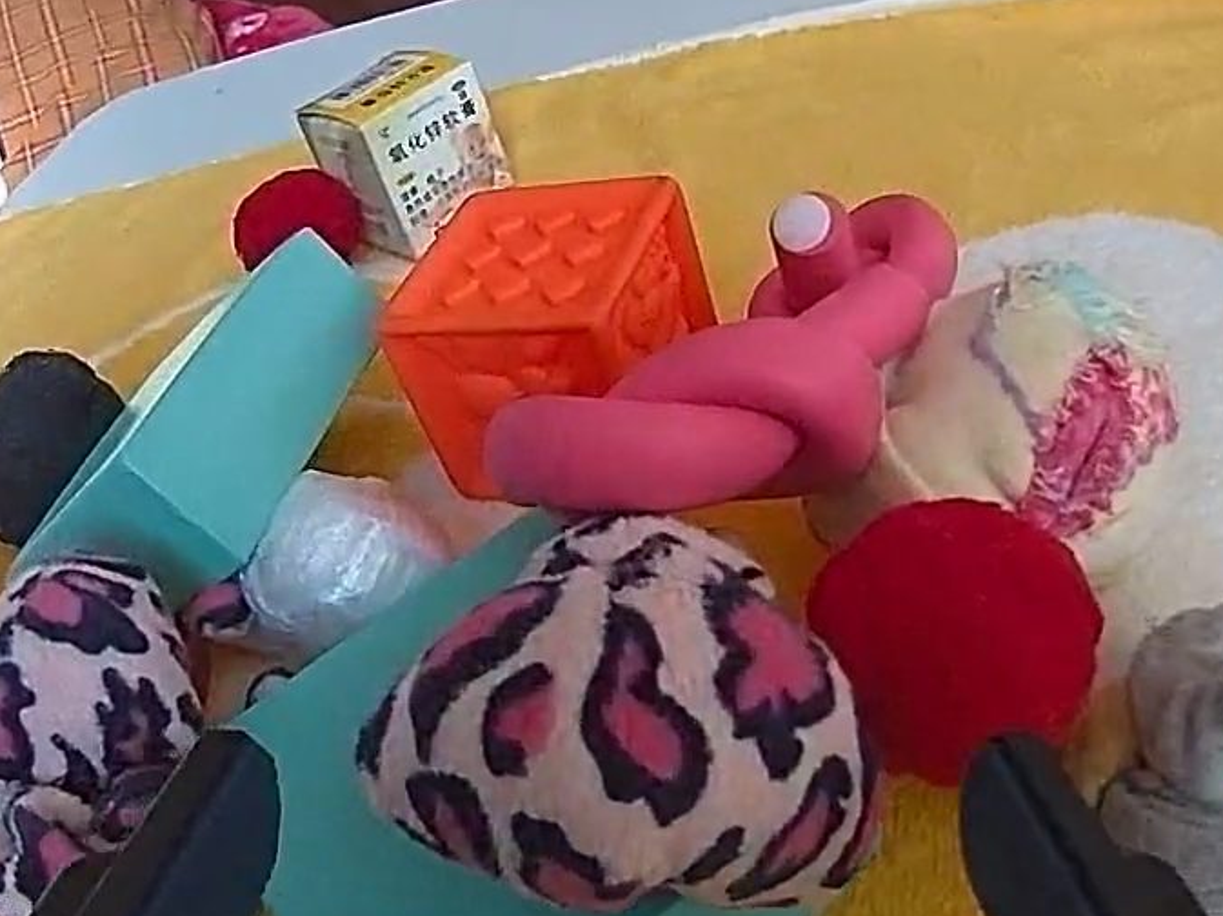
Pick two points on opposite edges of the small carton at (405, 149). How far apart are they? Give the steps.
Physical size ≈ 5.1 cm
Opposite edges: (349, 187), (485, 97)
Size in the image = √((485 − 349)² + (187 − 97)²) = 163 px
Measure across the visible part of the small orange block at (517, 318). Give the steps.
Physical size ≈ 7.6 cm
Opposite edges: (408, 408), (679, 187)
Size in the image = √((679 − 408)² + (408 − 187)²) = 350 px
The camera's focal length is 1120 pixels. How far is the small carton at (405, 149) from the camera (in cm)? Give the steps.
Distance from the camera = focal length × physical size ÷ size in the image = 1120 × 5.1 ÷ 163 = 35.0 cm
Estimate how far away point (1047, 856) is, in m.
0.089
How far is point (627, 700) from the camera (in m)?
0.126
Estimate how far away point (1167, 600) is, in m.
0.186
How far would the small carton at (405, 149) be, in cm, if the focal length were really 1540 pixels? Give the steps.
Distance from the camera = focal length × physical size ÷ size in the image = 1540 × 5.1 ÷ 163 = 48.2 cm
